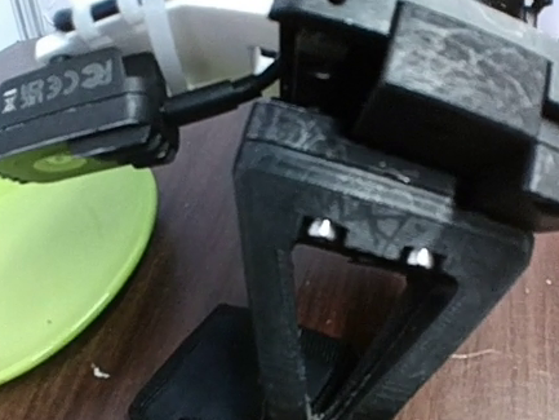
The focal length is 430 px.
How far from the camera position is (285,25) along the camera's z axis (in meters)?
0.06

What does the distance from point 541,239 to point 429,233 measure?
0.388 feet

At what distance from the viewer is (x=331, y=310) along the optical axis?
0.15 meters

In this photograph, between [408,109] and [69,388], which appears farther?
[69,388]

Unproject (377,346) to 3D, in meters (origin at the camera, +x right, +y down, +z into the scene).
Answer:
(0.024, 0.034, 0.101)

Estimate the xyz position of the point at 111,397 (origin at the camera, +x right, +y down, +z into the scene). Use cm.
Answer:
(-5.6, 5.9, 12.5)

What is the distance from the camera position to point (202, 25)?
9.4cm

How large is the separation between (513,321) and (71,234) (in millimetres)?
185

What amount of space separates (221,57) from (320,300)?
88 mm

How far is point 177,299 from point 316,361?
0.192 feet

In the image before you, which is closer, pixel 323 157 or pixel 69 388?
pixel 323 157

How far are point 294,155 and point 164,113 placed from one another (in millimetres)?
42

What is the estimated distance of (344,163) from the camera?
8.1 centimetres

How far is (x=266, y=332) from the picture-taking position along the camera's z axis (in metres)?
0.09

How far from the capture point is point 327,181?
8.0cm

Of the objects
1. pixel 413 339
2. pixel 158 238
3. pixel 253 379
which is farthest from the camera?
pixel 158 238

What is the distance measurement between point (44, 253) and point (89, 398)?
7.8 cm

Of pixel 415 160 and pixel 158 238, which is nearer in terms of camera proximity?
pixel 415 160

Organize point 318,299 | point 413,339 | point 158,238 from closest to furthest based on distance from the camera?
point 413,339, point 318,299, point 158,238

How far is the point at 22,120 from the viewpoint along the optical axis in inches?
3.66

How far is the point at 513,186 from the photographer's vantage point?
0.211 feet

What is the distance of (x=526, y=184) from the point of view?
0.199ft

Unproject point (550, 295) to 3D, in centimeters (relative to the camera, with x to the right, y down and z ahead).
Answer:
(10.3, 3.1, 14.1)
